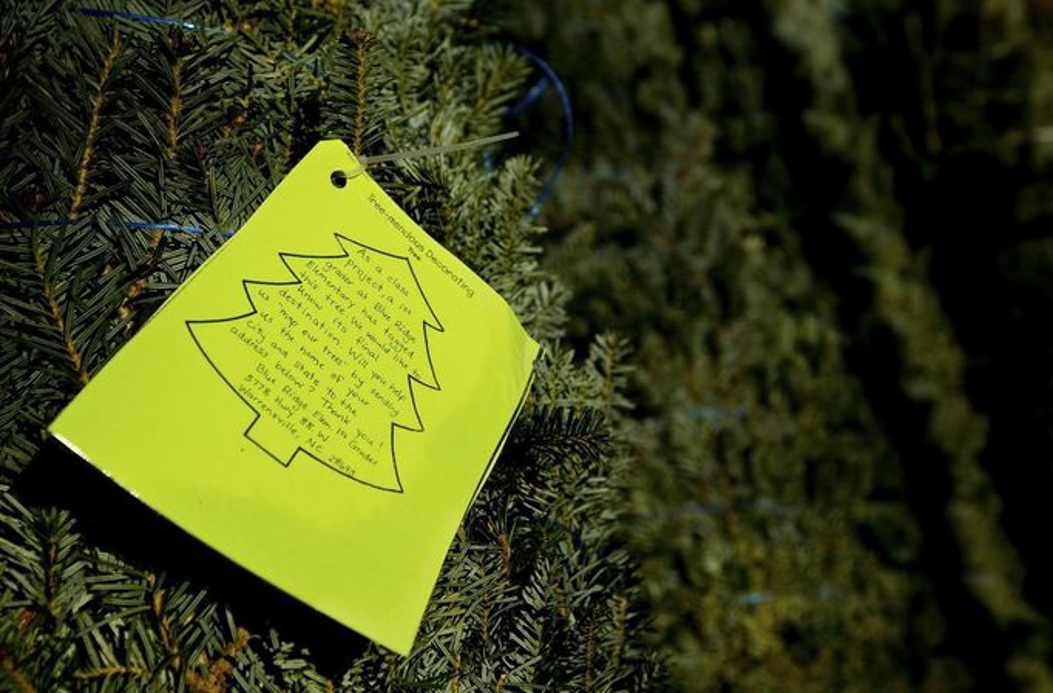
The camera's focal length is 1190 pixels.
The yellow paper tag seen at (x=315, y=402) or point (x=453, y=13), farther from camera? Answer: point (x=453, y=13)
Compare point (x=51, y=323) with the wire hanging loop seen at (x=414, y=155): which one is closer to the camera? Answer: point (x=51, y=323)
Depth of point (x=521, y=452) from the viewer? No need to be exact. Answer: ~384 mm
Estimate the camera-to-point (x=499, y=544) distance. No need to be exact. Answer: ~367 mm
